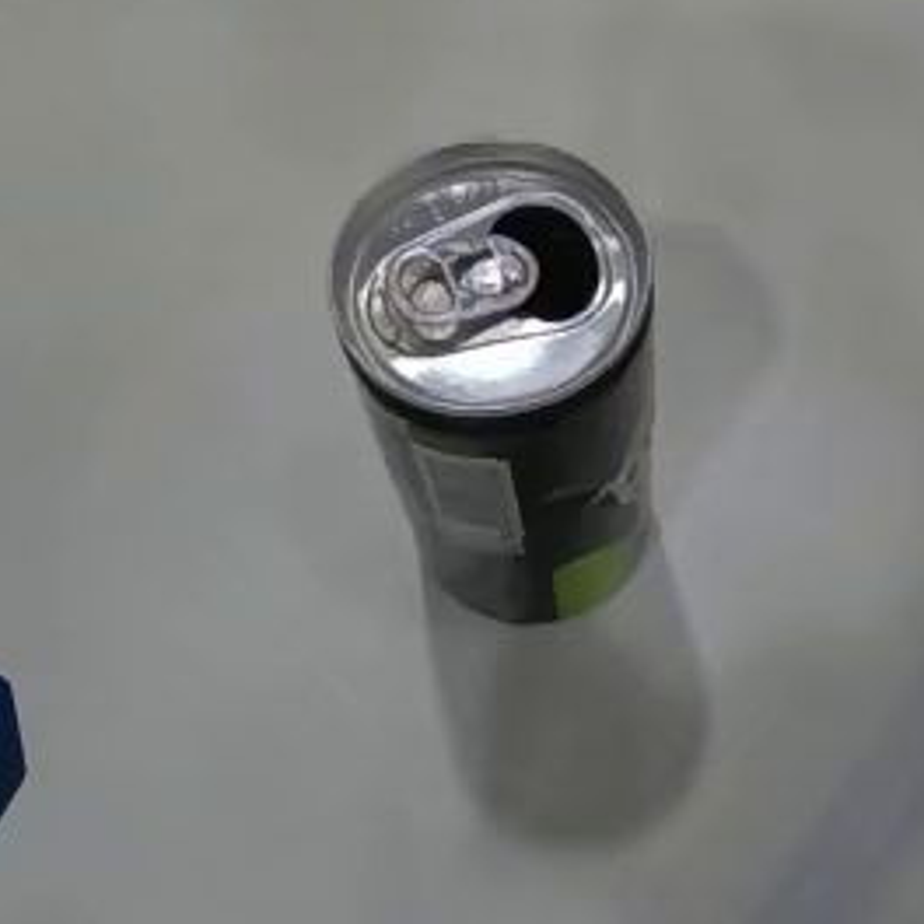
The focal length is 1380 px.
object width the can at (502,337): 5 cm
